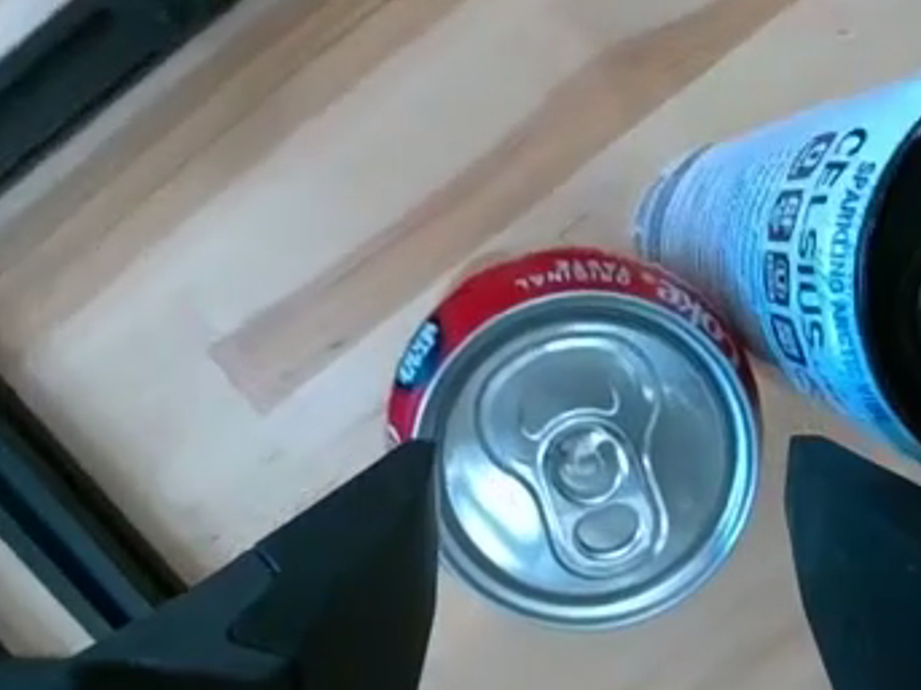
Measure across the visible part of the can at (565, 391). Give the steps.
Physical size ≈ 6.0 cm
Edges: (512, 262), (657, 612)
Size in the image = sqrt((657 - 512)^2 + (612 - 262)^2) = 379 px
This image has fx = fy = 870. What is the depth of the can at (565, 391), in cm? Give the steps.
Depth = focal length * physical size / size in the image = 870 * 6.0 / 379 = 13.8 cm
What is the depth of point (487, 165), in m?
0.247
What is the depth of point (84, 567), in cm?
24.1
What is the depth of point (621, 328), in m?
0.133
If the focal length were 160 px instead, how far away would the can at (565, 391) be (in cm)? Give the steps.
Depth = focal length * physical size / size in the image = 160 * 6.0 / 379 = 2.5 cm
